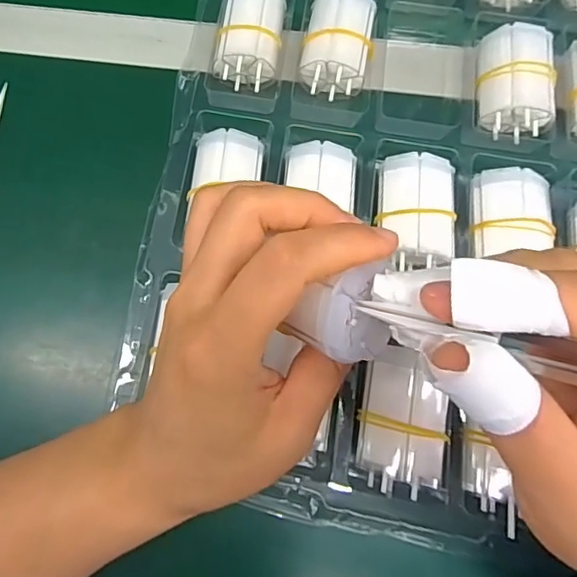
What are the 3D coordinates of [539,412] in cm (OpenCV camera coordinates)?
(6.2, 2.8, 15.6)

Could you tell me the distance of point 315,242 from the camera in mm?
167

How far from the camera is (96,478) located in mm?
208

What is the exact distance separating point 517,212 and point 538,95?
7.3 centimetres

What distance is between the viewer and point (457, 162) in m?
0.31

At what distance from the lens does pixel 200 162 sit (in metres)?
0.28

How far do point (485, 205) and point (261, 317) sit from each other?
0.600 ft

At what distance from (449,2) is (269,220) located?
0.26 meters

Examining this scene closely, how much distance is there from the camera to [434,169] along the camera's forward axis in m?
0.29

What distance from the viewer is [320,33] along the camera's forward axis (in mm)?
300

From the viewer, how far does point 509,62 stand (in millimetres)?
312

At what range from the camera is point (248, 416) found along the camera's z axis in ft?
0.61

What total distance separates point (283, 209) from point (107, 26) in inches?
9.99

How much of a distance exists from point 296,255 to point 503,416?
0.07 metres

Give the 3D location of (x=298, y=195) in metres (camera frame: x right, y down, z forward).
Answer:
(0.003, -0.036, 0.188)

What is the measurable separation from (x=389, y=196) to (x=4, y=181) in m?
0.32

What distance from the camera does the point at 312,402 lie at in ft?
0.69

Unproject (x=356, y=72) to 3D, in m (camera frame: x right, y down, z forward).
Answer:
(0.039, -0.129, 0.299)
